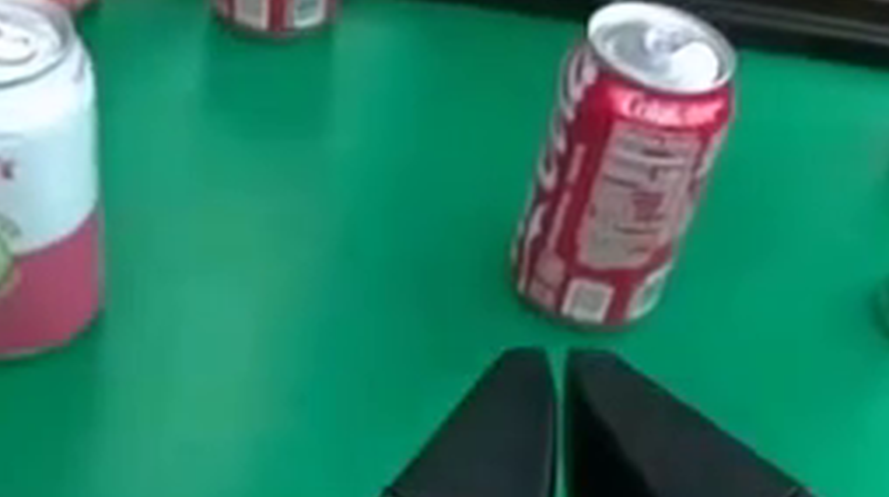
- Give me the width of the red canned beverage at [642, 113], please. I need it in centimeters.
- 5.9 cm
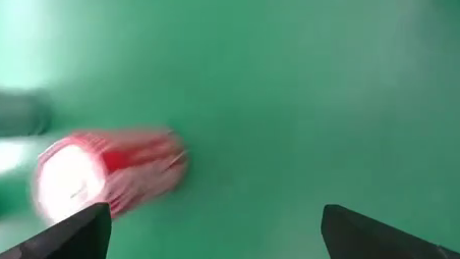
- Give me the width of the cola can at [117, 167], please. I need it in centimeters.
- 5.8 cm
